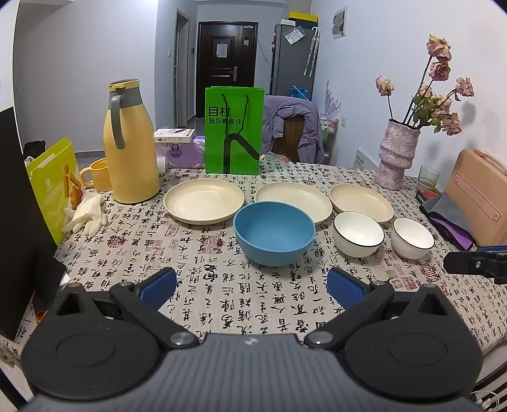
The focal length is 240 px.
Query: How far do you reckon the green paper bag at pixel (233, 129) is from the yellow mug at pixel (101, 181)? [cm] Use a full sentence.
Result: Between the green paper bag at pixel (233, 129) and the yellow mug at pixel (101, 181), the distance is 44 cm.
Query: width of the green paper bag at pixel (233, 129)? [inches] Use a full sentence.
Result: To fit around the green paper bag at pixel (233, 129), the fingers should spread 7 in.
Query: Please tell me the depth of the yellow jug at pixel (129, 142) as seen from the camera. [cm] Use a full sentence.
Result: The range from the camera to the yellow jug at pixel (129, 142) is 50 cm.
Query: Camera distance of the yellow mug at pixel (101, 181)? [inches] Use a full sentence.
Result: The depth of the yellow mug at pixel (101, 181) is 24 in.
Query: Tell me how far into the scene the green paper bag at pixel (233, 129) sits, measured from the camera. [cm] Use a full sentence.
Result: Measured from the camera, the green paper bag at pixel (233, 129) is 69 cm away.
